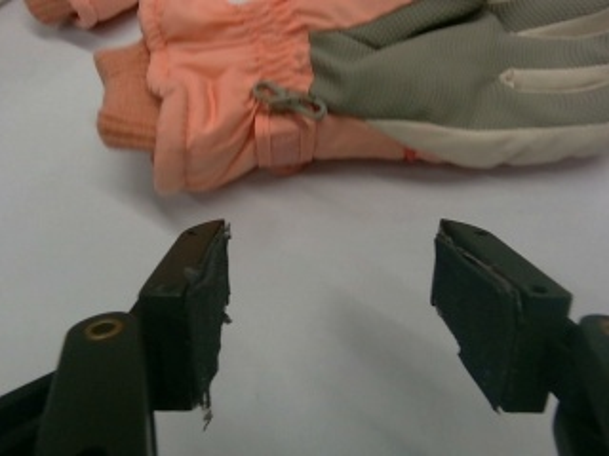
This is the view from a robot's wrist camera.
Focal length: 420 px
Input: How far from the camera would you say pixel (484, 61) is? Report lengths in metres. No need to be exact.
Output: Roughly 0.16 metres.
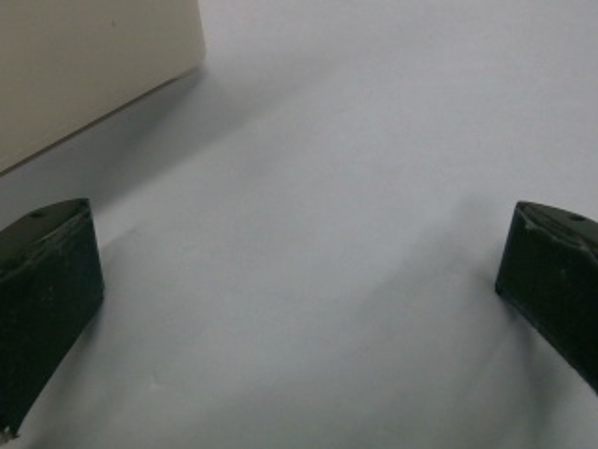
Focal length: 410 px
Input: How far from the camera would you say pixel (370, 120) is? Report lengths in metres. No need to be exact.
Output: Roughly 0.12 metres.
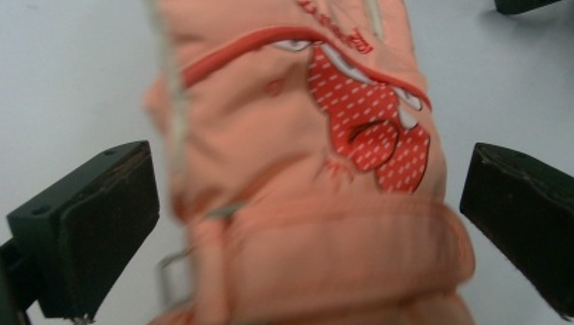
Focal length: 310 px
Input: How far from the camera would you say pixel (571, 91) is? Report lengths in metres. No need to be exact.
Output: Roughly 0.18 metres.
